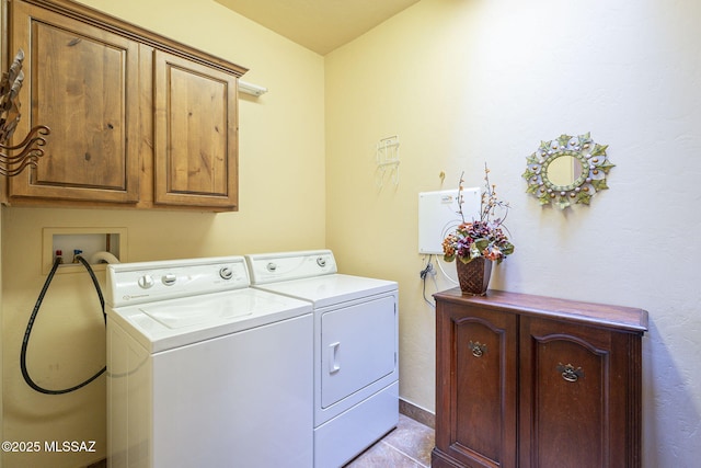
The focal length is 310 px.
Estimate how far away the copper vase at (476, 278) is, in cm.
158.3
